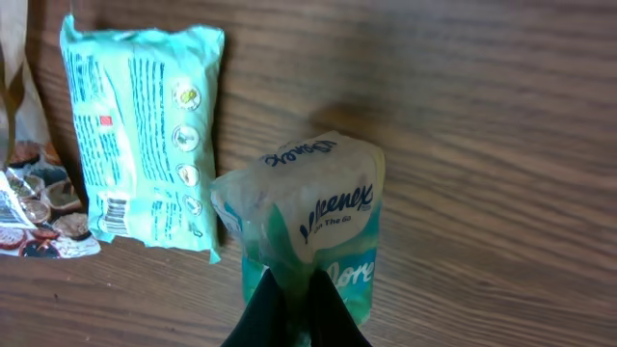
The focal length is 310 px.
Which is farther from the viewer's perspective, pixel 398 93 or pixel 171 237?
pixel 171 237

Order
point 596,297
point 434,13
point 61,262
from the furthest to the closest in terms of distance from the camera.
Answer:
1. point 61,262
2. point 596,297
3. point 434,13

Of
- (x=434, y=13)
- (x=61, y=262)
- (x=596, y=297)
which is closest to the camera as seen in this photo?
(x=434, y=13)

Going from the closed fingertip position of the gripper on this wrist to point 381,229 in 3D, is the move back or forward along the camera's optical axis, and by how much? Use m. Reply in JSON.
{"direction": "forward", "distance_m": 0.079}

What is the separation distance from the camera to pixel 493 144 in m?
0.150

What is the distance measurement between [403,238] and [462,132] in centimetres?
6.4

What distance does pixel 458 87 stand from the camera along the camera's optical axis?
145 mm

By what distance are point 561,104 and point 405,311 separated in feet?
0.448

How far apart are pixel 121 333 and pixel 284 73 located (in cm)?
23.1

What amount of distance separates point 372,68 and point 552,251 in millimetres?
133

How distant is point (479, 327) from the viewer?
0.600 ft

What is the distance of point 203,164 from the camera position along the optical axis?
0.520ft

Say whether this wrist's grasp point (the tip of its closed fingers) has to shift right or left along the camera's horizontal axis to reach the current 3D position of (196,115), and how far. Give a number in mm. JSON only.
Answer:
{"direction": "left", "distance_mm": 51}

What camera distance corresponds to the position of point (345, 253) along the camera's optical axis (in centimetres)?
10.9

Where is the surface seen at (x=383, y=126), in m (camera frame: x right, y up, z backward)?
(0.039, 0.023, -0.156)

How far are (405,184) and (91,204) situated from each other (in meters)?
0.179

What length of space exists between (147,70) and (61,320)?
22.9 centimetres

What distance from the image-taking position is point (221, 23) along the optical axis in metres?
0.154

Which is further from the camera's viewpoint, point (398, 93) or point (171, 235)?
point (171, 235)

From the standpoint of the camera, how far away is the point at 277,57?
15.4 cm

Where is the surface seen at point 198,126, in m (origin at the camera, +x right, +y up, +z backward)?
(-0.051, 0.021, -0.147)

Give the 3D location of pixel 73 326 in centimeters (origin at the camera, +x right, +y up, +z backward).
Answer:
(-18.2, -12.1, -24.3)

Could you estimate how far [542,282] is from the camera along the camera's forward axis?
0.551ft

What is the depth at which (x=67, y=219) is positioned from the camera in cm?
18.4

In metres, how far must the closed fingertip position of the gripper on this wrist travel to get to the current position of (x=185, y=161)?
0.091

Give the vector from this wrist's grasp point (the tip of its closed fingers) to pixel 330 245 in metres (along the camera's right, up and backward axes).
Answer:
(0.008, 0.011, -0.008)
